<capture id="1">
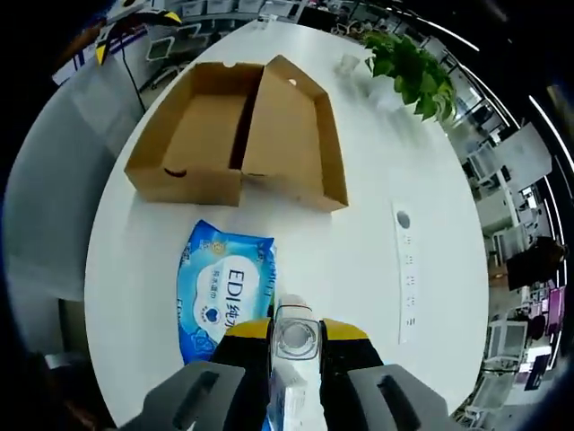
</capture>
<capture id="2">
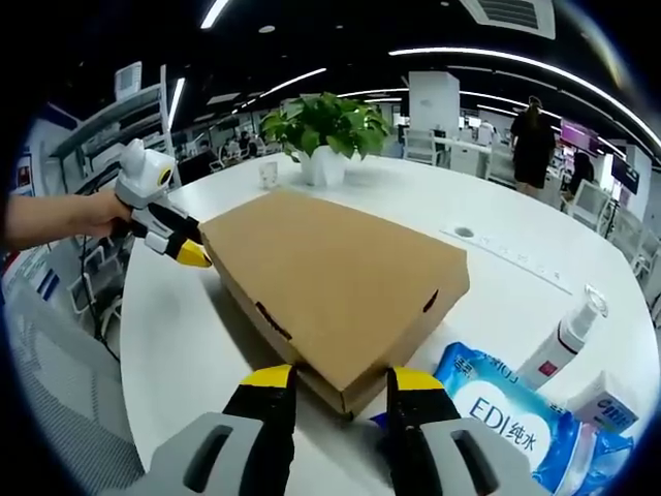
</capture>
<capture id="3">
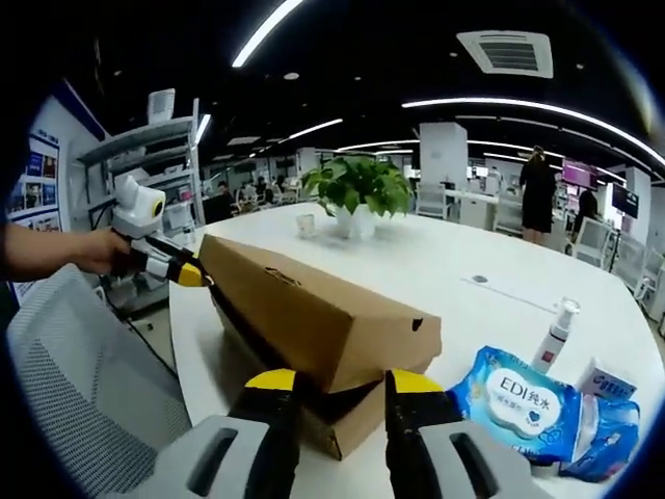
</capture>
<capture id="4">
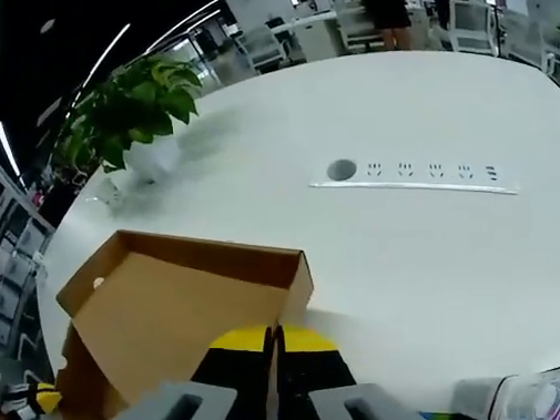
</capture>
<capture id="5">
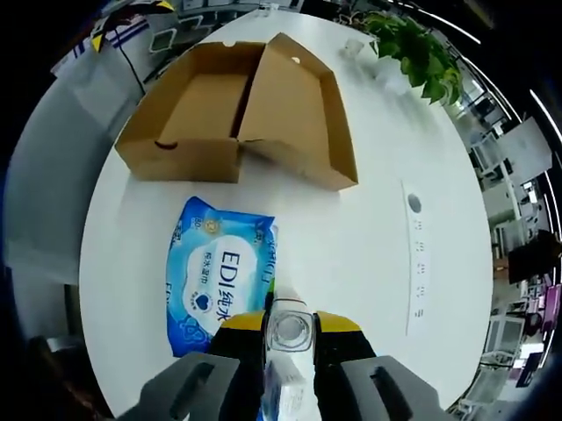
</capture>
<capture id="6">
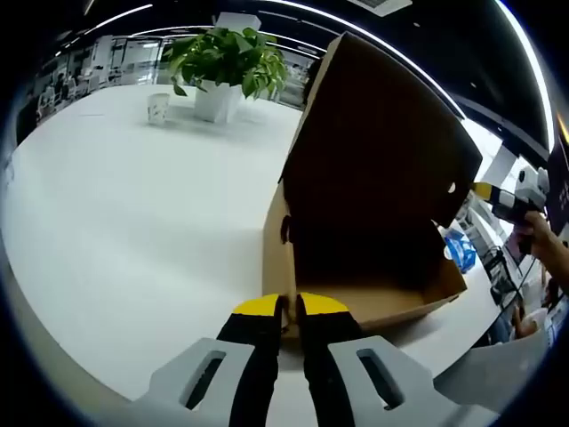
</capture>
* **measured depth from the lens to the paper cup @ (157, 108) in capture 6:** 34.7 centimeters.
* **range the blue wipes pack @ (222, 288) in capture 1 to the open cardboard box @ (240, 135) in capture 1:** 26.1 centimeters.
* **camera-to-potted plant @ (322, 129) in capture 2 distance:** 50.7 centimeters.
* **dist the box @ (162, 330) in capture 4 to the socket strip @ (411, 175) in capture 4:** 32.2 centimeters.
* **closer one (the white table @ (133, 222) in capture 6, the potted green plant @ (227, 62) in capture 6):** The white table.
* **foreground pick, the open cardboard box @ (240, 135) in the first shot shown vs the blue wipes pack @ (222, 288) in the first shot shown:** The blue wipes pack.
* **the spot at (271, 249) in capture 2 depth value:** 18.1 centimeters.
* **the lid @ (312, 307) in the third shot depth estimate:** 10.2 centimeters.
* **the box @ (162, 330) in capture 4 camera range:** 16.5 centimeters.
